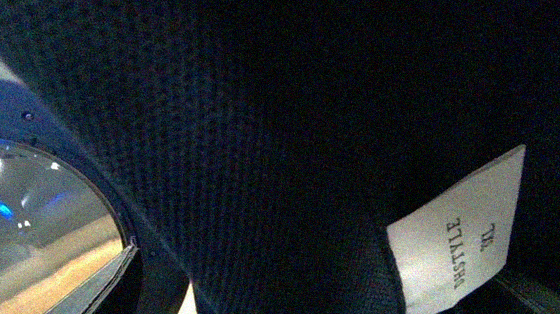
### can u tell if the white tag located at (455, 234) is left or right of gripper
I'd say right.

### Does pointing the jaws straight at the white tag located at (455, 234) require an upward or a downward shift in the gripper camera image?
Up in the wrist-cam view.

